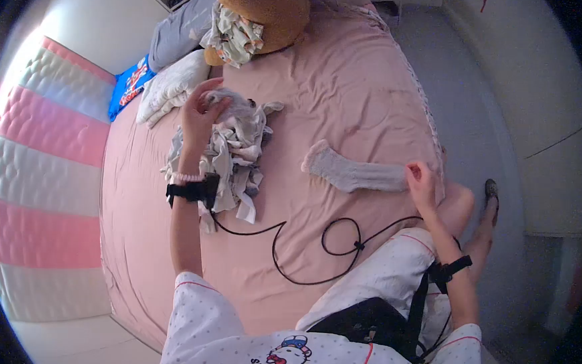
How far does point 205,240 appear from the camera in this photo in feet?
1.934

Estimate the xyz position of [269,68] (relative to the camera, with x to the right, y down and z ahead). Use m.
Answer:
(-0.074, -0.395, 0.636)

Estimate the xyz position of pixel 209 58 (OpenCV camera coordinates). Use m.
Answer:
(-0.295, -0.445, 0.602)

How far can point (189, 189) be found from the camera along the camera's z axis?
13.08 inches

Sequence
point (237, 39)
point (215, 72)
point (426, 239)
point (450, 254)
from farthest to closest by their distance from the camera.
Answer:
point (215, 72) > point (237, 39) > point (426, 239) > point (450, 254)

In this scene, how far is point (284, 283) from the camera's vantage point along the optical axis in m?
0.514

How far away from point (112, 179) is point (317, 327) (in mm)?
1252

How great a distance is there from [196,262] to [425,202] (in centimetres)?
47.4

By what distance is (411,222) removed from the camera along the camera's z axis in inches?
17.19

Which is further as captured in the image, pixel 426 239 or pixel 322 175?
pixel 322 175

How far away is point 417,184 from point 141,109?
1.117 m

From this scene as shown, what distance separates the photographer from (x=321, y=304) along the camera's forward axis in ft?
1.306

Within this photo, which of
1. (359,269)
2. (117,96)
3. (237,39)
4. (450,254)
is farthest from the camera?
(117,96)

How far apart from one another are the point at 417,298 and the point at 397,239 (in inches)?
5.96

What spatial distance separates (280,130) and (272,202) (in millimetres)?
208

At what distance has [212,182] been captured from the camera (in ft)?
1.255

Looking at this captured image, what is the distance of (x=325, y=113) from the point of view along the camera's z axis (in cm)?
55.7

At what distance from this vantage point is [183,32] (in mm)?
659

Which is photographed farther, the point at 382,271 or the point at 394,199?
the point at 394,199

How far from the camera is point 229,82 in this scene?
68.5 cm

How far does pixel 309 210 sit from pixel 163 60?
0.972 m

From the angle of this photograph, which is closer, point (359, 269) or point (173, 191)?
point (173, 191)

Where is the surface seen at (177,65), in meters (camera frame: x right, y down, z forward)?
(-0.515, -0.527, 0.717)
